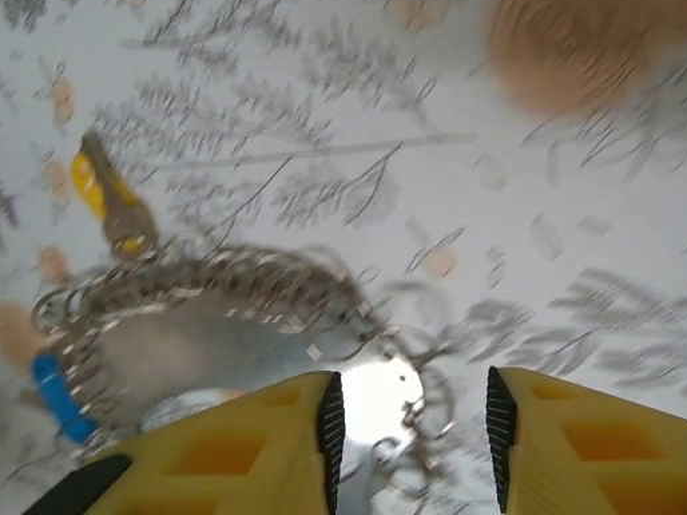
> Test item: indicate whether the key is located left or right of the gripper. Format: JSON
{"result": "left"}
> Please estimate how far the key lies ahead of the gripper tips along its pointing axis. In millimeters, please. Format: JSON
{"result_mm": 116}
